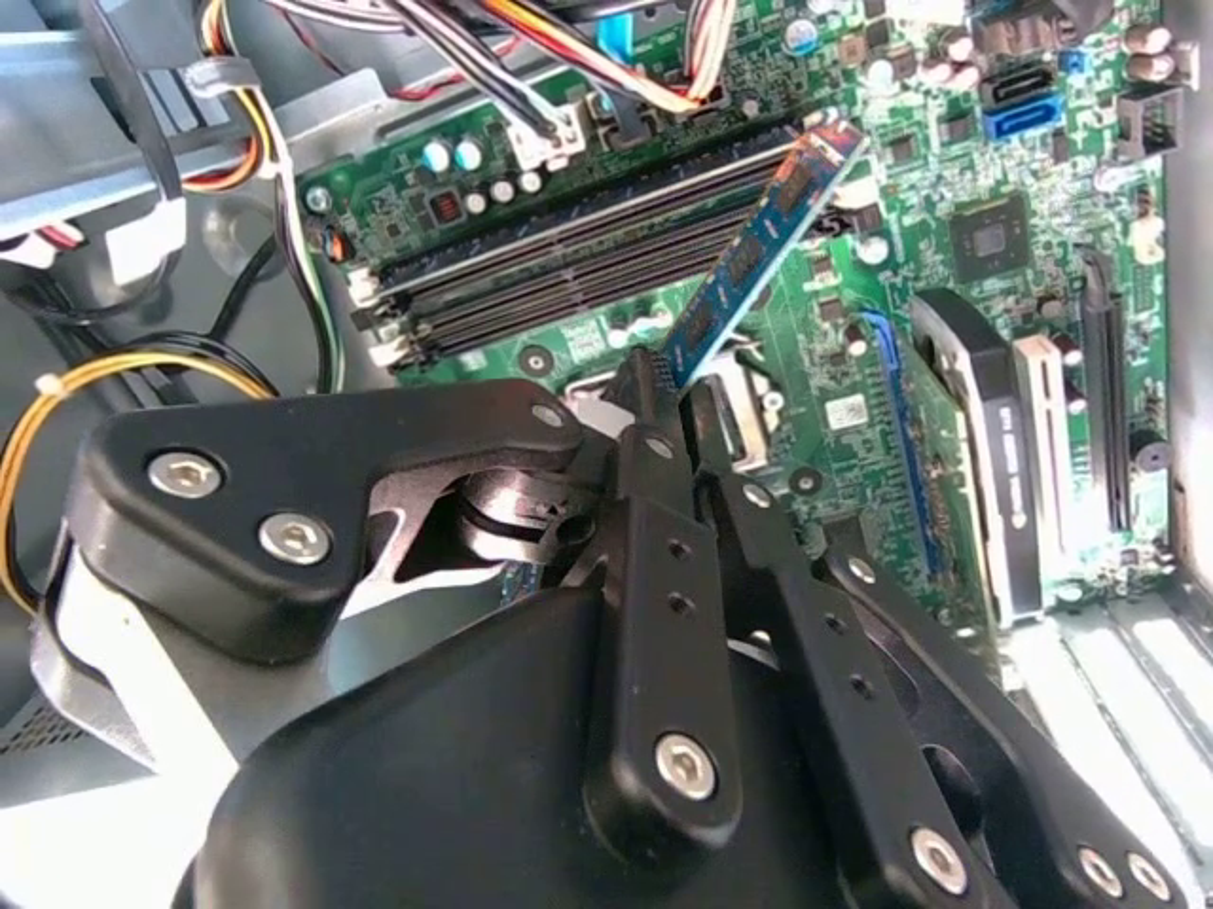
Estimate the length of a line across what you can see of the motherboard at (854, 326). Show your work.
True size ≈ 25.3 cm
Opposite edges: (361, 326), (1166, 326)
Size in pixels = 1166 − 361 = 805 px
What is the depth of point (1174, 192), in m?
0.213
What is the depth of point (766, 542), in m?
0.116
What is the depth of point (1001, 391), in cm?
17.6
